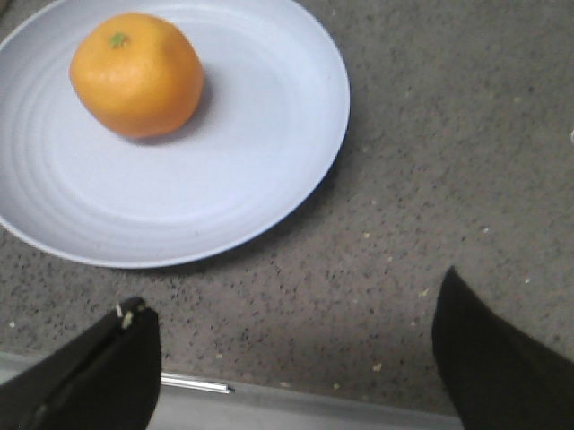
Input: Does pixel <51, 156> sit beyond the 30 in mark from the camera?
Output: No.
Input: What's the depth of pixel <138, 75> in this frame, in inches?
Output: 9.5 in.
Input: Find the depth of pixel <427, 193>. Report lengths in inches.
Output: 10.5 in.
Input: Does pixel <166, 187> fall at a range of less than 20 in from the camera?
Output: Yes.
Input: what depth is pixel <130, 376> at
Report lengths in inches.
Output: 3.9 in.
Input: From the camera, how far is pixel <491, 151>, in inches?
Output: 11.1 in.
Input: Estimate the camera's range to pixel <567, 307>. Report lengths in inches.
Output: 9.3 in.
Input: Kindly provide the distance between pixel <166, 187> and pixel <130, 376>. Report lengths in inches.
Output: 7.2 in.
